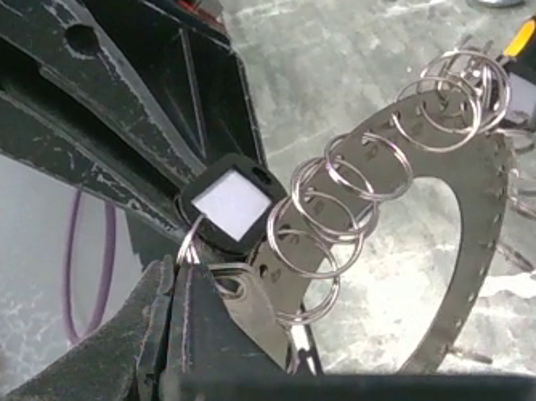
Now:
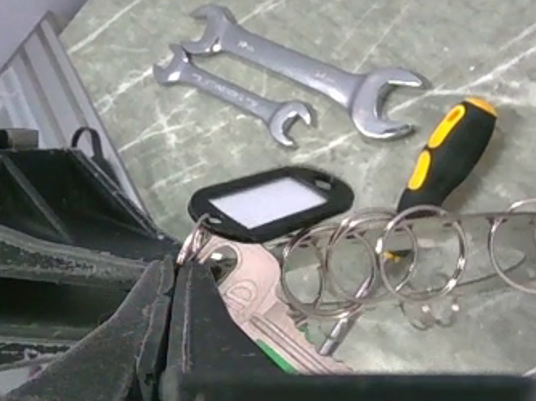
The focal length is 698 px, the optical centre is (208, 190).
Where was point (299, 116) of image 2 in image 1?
out of view
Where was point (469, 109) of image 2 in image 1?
out of view
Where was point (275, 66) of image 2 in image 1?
out of view
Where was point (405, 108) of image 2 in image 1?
out of view
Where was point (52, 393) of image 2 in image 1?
on the gripper
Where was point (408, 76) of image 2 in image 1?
out of view
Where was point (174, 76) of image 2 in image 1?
out of view
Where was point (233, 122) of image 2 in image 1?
out of view
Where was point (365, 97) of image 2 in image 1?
out of view
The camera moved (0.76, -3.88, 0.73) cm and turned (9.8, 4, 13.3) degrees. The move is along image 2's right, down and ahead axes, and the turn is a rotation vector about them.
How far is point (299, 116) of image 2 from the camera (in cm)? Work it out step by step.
Match in image 1: out of view, so can't triangulate
Depth by eye ~ 48.5 cm
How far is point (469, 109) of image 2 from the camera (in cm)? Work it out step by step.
Match in image 1: out of view, so can't triangulate
Depth by eye ~ 38.2 cm
